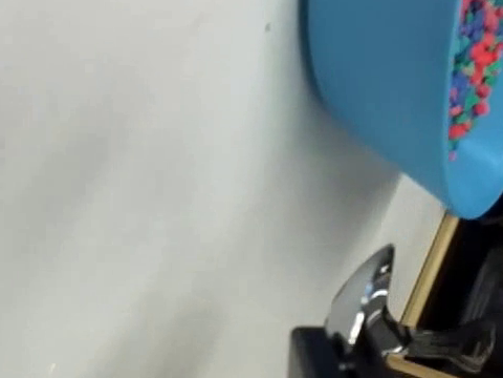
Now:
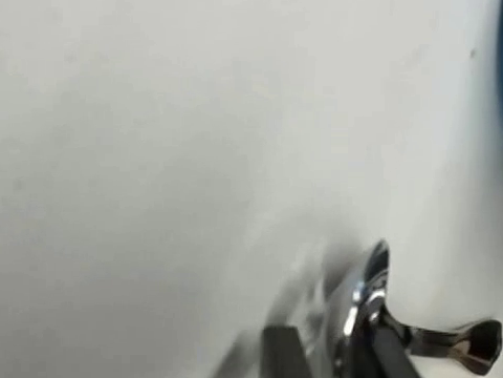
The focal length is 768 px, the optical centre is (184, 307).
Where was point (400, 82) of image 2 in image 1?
[179, 46]
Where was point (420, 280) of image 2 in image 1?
[223, 235]
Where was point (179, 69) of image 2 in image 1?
out of view
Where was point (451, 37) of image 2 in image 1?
[238, 8]
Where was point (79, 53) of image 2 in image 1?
out of view
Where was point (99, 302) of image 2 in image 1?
out of view
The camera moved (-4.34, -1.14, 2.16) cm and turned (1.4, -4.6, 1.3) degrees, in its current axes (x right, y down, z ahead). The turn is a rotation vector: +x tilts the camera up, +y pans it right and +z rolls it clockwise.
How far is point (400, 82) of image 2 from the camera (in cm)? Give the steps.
Match in image 1: (179, 46)
Lens distortion: small
With the camera's turn undone = (179, 46) rotated by (-1.4, 4.6, -1.3) degrees = (235, 66)
Shift in x = 235 − 400 = -165 px
Pixels from centre = 235 − 184 = 51 px
Depth = (focal length × move right − pixels from centre × move ahead) / shift = (768 × (-4.34) − 51 × 2.16) / (-165) = (-3333.12 − 110.16) / (-165) = -3443.28 / (-165) = 20.9 cm
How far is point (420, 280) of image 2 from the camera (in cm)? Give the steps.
Match in image 1: (223, 235)
Lens distortion: small
With the camera's turn undone = (223, 235) rotated by (-1.4, 4.6, -1.3) degrees = (284, 252)
Shift in x = 284 − 420 = -136 px
Pixels from centre = 284 − 184 = 100 px
Depth = (focal length × move right − pixels from centre × move ahead) / shift = (768 × (-4.34) − 100 × 2.16) / (-136) = (-3333.12 − 216) / (-136) = -3549.12 / (-136) = 26.1 cm
